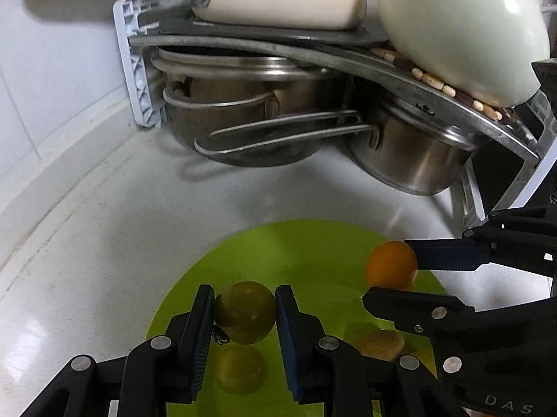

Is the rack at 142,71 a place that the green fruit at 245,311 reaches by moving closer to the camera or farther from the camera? Farther
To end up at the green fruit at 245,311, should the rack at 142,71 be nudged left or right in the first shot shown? Right
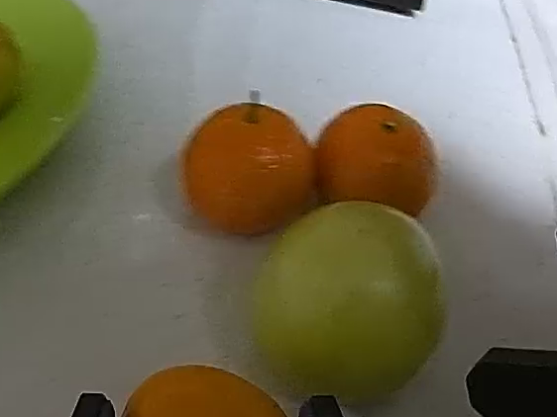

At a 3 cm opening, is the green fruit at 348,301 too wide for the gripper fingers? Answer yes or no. Yes
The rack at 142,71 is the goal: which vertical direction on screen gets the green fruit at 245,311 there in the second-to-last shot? Up
